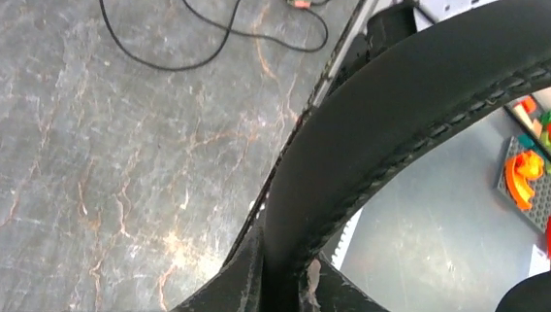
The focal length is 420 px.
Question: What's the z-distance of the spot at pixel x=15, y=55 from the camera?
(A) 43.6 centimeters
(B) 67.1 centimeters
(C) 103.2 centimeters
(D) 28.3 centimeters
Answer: A

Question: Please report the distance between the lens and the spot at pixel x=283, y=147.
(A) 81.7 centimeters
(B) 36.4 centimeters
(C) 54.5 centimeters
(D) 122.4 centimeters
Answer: C

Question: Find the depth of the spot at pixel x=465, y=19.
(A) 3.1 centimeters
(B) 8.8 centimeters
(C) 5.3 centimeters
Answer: B

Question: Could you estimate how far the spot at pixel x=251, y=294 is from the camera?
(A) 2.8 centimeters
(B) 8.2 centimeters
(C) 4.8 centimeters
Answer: B

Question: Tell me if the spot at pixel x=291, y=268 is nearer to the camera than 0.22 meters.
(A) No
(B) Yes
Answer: B

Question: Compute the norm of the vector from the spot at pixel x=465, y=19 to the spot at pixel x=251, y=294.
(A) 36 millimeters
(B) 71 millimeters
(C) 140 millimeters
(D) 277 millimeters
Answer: B

